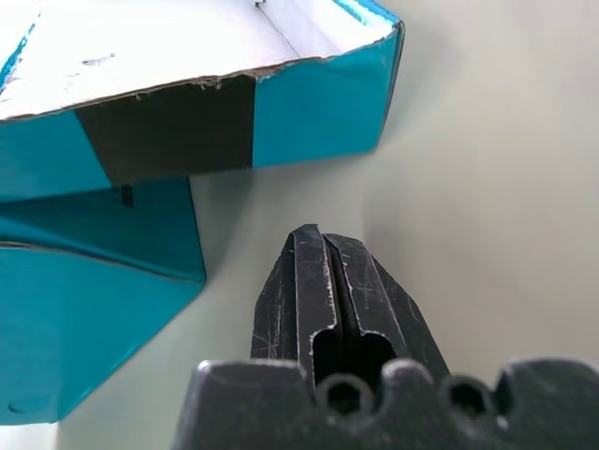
Query: Hey, which is nearer the camera, pixel (396,295) or pixel (377,125)?
Result: Pixel (396,295).
Query: How big is the depth gap between pixel (104,263) and pixel (296,276)? No need to be exact.
Result: 33 millimeters.
Query: Less than 150 millimeters from the camera: is that where pixel (276,299) is?
Result: Yes.
Query: Work out how far pixel (316,268) is from the camera's viewpoint. No need to be exact.
Result: 71 millimeters.
Query: Depth estimate for pixel (285,250), please. No need to be exact.
Result: 79 millimeters.
Query: What's the length of the vector from pixel (377,125) to pixel (285,250)? No need to be exact.
Result: 59 millimeters.
Query: Measure pixel (316,268) to pixel (296,276), straight line. No need to be exact.
Result: 4 millimeters.
